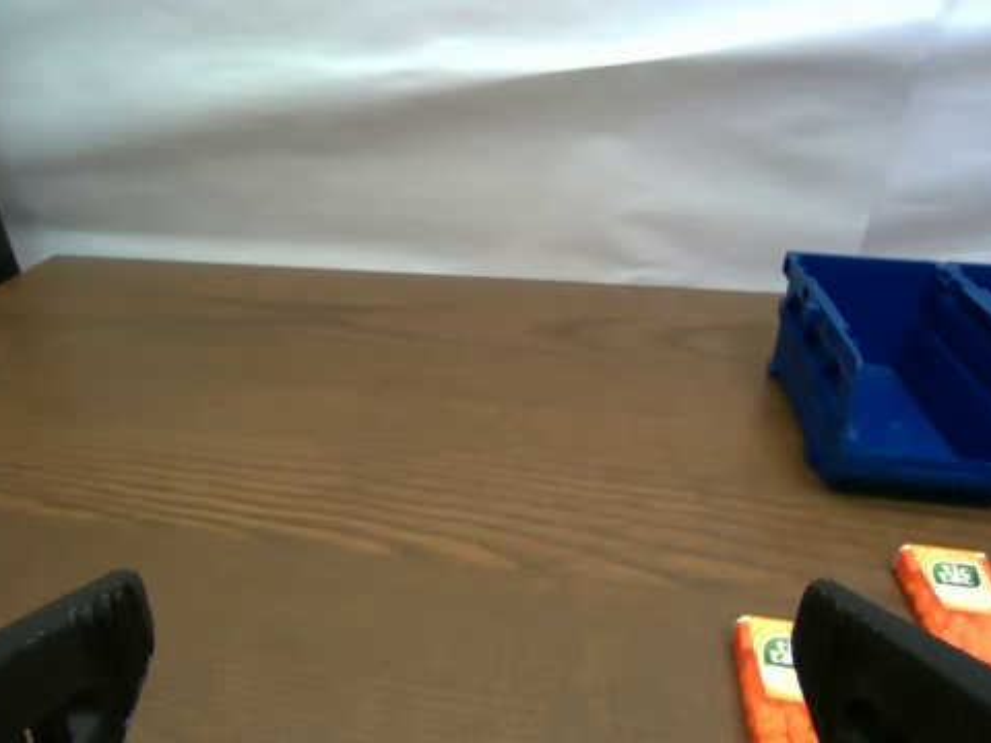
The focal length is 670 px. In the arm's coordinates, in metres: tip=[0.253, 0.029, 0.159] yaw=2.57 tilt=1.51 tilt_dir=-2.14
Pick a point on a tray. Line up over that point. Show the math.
Tray: pixel (938, 382)
Where the gripper would land: below the picture
Gap right in the picture ≈ 0.277 m
Gap up in the picture ≈ 0.307 m
Picture right, in the arm's axes = (cos(yaw), sin(yaw)) = (cos(2.57), sin(2.57)) = (-0.841, 0.541)
Picture up, in the arm's axes = (-sin(yaw), cos(yaw)) = (-0.541, -0.841)
Move = gap right · picture right + gap up · picture up = 0.277 · (-0.841, 0.541) + 0.307 · (-0.541, -0.841) = (-0.399, -0.108) m
Goal = tip + move = (0.253, 0.029) + (-0.399, -0.108) = (-0.146, -0.079) m
Distance to move = √((-0.399)² + (-0.108)²) = 0.413 m
Lined up already (within 0.02 m)? 0.413 ≥ 0.02, so no
